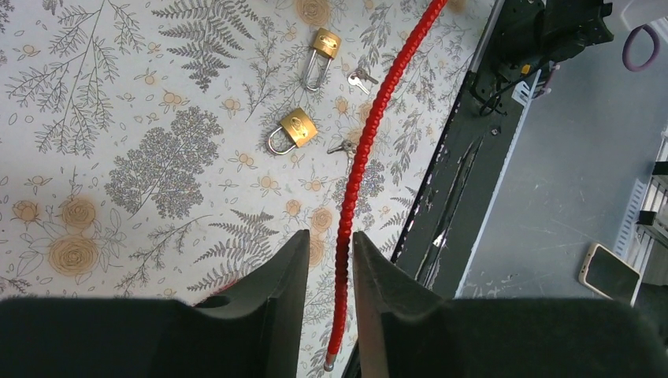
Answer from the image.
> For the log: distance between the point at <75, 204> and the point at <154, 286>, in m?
0.109m
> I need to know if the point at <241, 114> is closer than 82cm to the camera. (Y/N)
Y
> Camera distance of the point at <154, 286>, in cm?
35.0cm
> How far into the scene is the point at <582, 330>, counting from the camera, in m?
0.032m
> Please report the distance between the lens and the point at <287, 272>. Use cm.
9.5cm
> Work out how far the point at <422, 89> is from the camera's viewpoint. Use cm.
46.7cm
